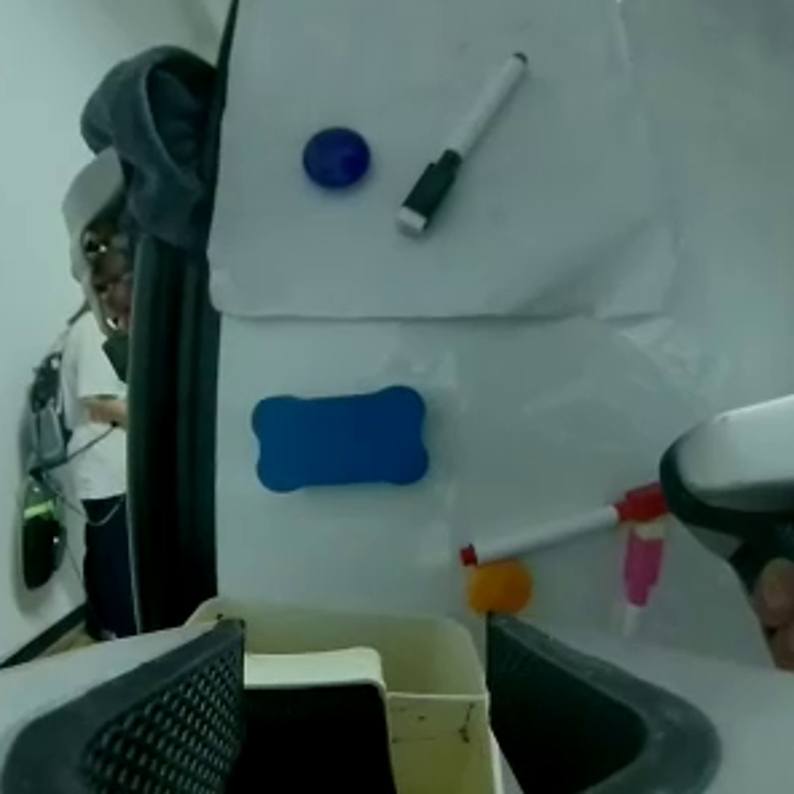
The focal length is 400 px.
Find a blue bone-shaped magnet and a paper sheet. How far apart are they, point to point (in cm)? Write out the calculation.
Blue bone-shaped magnet: at (342, 441), depth ≈ 16.0 cm
Paper sheet: at (433, 57), depth ≈ 15.6 cm
Difference across the image ≈ 19.0 cm
Depth difference = 16.0 - 15.6 = 0.4 cm
Distance = √(difference across the image² + depth difference²) = √(19.0² + 0.4²) = 19.0 cm
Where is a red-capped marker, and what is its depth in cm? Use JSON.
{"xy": [564, 527], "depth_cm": 16.5}
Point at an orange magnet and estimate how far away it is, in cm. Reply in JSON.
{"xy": [494, 583], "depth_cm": 16.6}
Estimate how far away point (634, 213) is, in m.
0.150
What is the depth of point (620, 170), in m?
0.152
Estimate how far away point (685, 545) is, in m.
0.166
